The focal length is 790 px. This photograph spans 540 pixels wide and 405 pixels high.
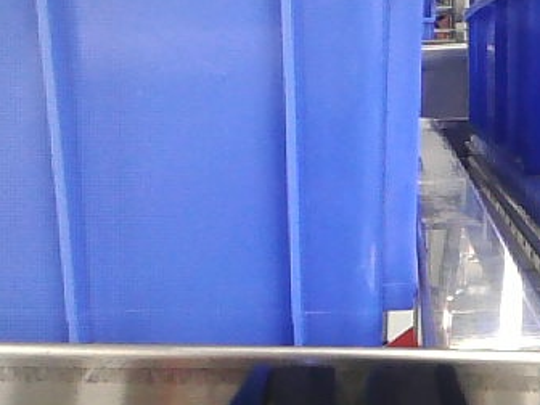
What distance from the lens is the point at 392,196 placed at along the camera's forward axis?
24.0cm

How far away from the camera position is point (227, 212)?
0.246 meters

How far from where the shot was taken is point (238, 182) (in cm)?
24.3

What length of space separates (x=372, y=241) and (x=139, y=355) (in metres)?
0.076

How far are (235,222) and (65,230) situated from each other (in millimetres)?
51

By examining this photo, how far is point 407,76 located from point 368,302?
0.071 m

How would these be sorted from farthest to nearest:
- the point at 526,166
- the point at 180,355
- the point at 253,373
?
the point at 526,166 → the point at 180,355 → the point at 253,373

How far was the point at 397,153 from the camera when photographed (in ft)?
0.786

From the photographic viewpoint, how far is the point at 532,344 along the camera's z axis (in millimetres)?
246

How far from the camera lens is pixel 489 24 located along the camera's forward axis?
79.1 centimetres

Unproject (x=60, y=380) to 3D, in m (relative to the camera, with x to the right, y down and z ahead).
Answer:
(-0.060, 0.051, 0.235)

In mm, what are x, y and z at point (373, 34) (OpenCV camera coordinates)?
(30, -48, 225)

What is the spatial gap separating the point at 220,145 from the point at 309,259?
0.146 feet

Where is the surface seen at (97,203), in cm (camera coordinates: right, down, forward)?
(-5.2, 0.0, 24.4)

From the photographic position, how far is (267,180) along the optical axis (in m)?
0.242

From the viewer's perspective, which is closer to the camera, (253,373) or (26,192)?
(253,373)

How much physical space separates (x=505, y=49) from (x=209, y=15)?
540 millimetres

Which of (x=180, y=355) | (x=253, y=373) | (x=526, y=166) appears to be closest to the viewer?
(x=253, y=373)

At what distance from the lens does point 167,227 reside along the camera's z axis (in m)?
0.247

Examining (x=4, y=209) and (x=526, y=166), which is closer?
(x=4, y=209)

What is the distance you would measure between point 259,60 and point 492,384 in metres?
0.114

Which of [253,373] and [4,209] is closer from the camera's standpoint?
[253,373]

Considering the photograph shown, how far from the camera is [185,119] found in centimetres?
23.8
